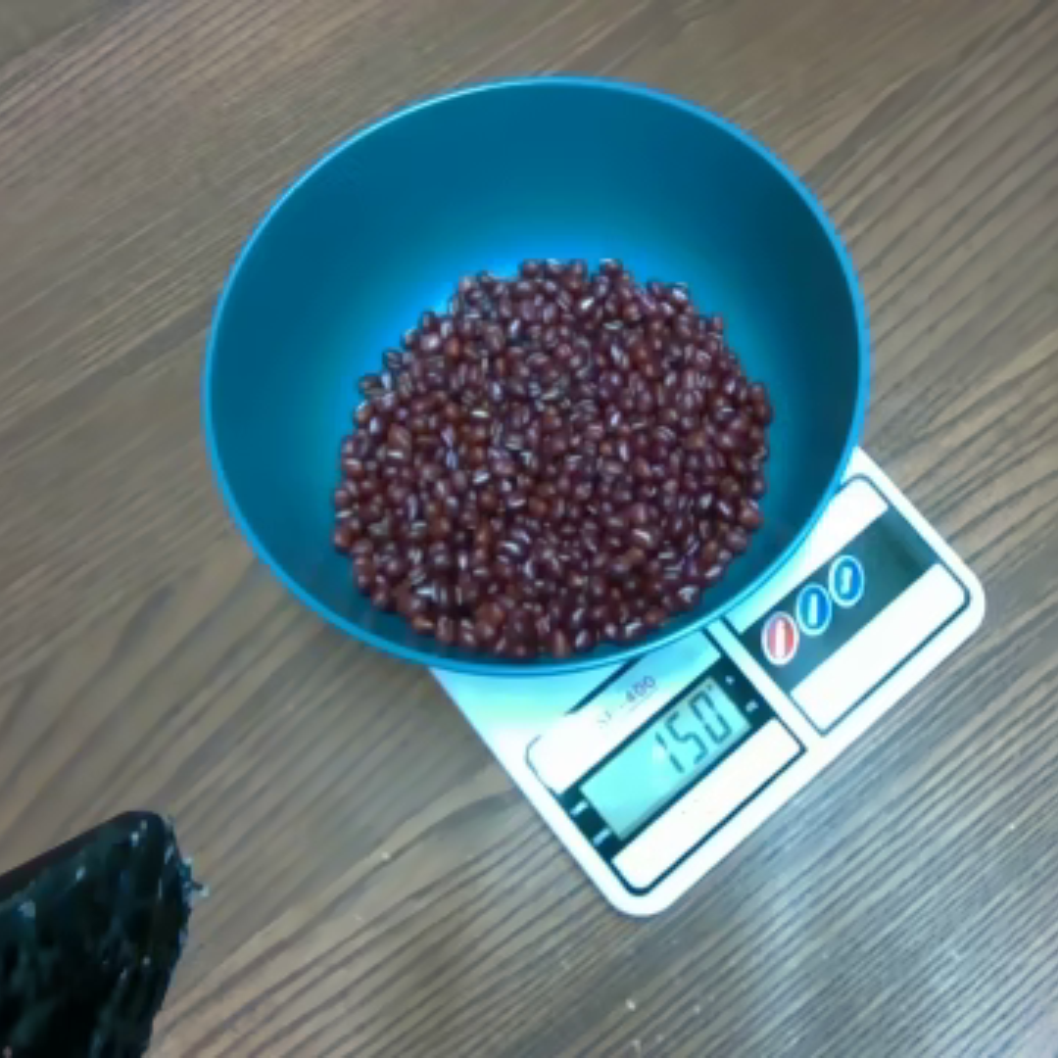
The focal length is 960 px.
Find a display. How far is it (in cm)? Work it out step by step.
Position in the image: (677, 747)
Edges: (600, 816), (729, 701)
Size in the image = √((729 - 600)² + (816 - 701)²) = 173 px
Physical size ≈ 5.2 cm
Distance from the camera = focal length · physical size / size in the image = 960 · 5.2 / 173 = 28.9 cm
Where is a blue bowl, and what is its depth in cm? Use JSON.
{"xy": [539, 166], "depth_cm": 29.0}
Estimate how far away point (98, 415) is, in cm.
35.2
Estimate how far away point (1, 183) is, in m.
0.39
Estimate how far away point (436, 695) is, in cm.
31.5
